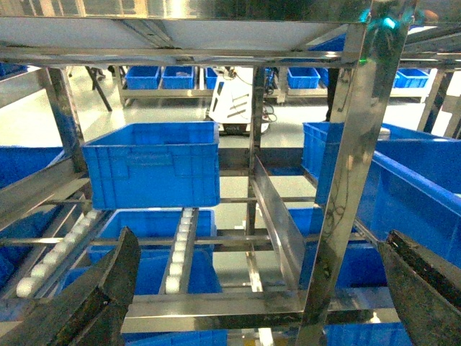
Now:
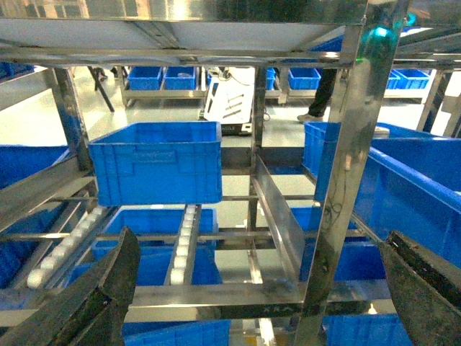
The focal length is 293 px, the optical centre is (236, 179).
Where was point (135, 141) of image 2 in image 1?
[130, 143]
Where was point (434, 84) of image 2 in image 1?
[435, 84]
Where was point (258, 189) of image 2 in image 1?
[256, 191]
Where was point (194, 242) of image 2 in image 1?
[190, 247]
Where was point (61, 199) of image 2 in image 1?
[56, 201]
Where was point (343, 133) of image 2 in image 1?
[346, 136]
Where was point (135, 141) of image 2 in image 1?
[131, 143]
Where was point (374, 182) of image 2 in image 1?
[375, 185]
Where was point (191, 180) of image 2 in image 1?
[188, 183]
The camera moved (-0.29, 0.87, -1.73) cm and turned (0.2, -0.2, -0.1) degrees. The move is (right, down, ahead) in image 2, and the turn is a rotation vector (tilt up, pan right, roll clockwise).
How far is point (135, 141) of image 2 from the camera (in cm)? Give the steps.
In image 1: (130, 143)
Lens distortion: small
With the camera's turn undone = (130, 143) rotated by (-0.2, 0.2, 0.1) degrees = (131, 144)
Disparity in x = 131 - 135 = -4 px, too small to triangulate
Depth by eye: about 105.3 cm
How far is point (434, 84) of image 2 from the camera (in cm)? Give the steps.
In image 1: (435, 84)
Lens distortion: small
With the camera's turn undone = (435, 84) rotated by (-0.2, 0.2, 0.1) degrees = (436, 85)
Disparity in x = 436 - 434 = 2 px, too small to triangulate
Depth by eye: about 105.3 cm
